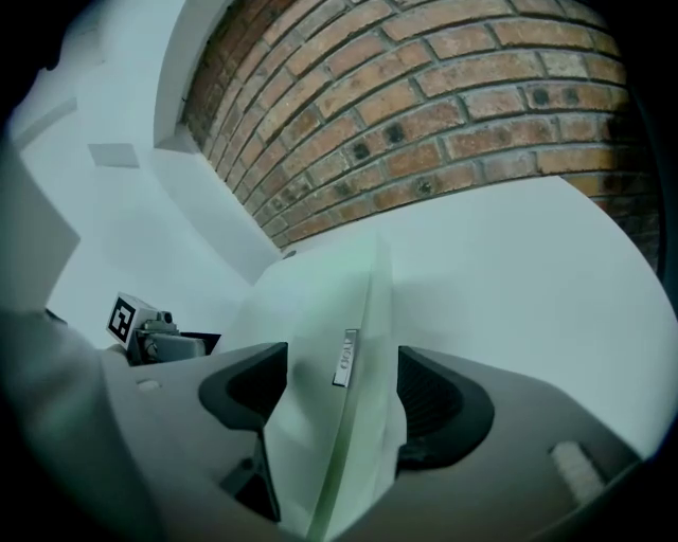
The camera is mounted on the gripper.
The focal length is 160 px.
(1) What distance is the point at column 402, row 293 from the camera at?
Solution: Looking through the camera, the point at column 402, row 293 is about 21.7 centimetres away.
(2) Is the point at column 280, row 185 less than 79 centimetres from the camera?
Solution: Yes.
(3) Check whether the distance from the camera to the point at column 438, row 222 is below 40 centimetres.
Solution: Yes.
(4) For this image, determine the depth of the point at column 248, row 178.
Solution: The distance between the lens and the point at column 248, row 178 is 44.2 centimetres.
(5) How far into the scene is the point at column 238, row 234, counting from the camera?
Solution: The point at column 238, row 234 is at a depth of 55.6 centimetres.
(6) Depth-wise, which is further back, the point at column 433, row 291 or the point at column 321, row 222?
Solution: Between the point at column 433, row 291 and the point at column 321, row 222, the object deeper in the scene is the point at column 321, row 222.
(7) How far is it from the point at column 280, row 185 over to the point at column 238, row 234?
Solution: The vector from the point at column 280, row 185 to the point at column 238, row 234 has a length of 28.3 centimetres.
